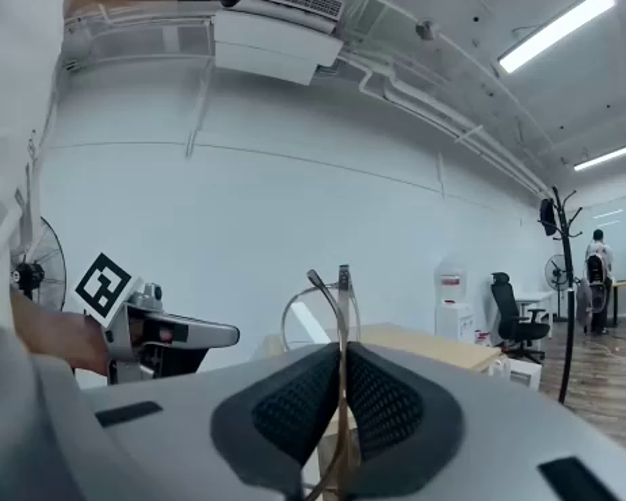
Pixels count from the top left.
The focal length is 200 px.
Could you figure out which of the point at (x=408, y=179) and the point at (x=207, y=229) is farther away?
Answer:
the point at (x=408, y=179)
Could you figure out which of the point at (x=454, y=290) and the point at (x=217, y=336) is farther away?
Answer:
the point at (x=454, y=290)
Compute the depth of the point at (x=404, y=95) in camera coordinates. Measure in meters.
Answer:
approximately 1.53 m
need distance the point at (x=217, y=336) to the point at (x=340, y=156)
Measure in meters.
Answer:
approximately 1.89 m
Any idea how far the point at (x=454, y=290) is from the point at (x=404, y=95)? Measure in meters.
Answer:
approximately 1.99 m
Tell me if the point at (x=389, y=290) is beyond 4 m from the camera. Answer yes or no.
Answer:
no
